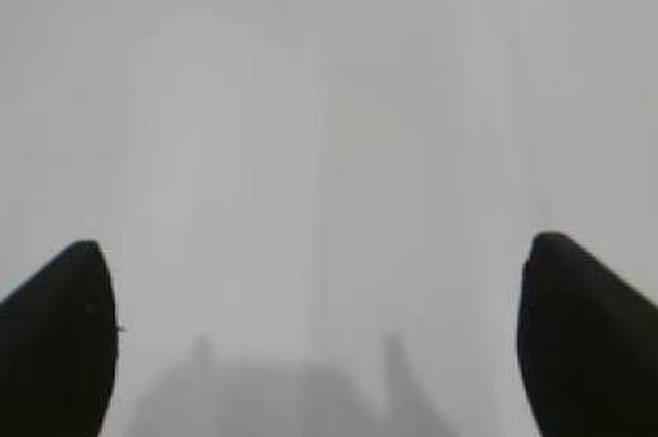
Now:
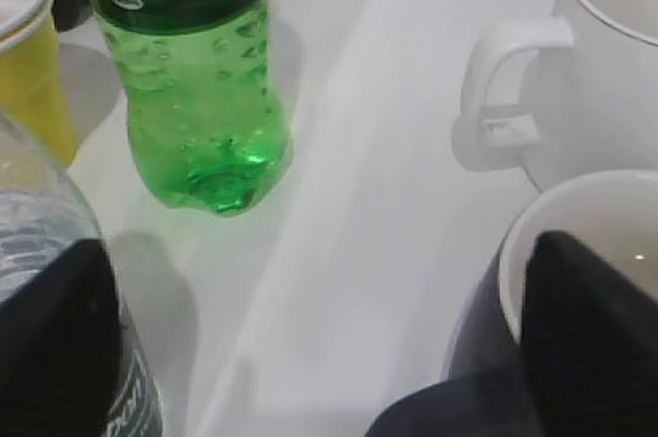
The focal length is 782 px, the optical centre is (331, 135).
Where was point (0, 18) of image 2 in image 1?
out of view
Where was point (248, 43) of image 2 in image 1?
out of view
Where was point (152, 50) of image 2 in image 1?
out of view
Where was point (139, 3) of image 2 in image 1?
out of view
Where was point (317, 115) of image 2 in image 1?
out of view
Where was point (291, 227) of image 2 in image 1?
out of view
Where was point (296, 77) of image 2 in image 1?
out of view
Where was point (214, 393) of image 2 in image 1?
out of view
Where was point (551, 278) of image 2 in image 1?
on the gripper
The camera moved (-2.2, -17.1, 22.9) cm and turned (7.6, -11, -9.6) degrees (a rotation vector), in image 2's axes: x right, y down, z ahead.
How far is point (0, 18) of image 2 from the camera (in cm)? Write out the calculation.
In image 1: out of view, so can't triangulate
Estimated depth: about 29.5 cm
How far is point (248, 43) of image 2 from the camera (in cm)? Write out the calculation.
In image 1: out of view, so can't triangulate
Estimated depth: about 25.2 cm
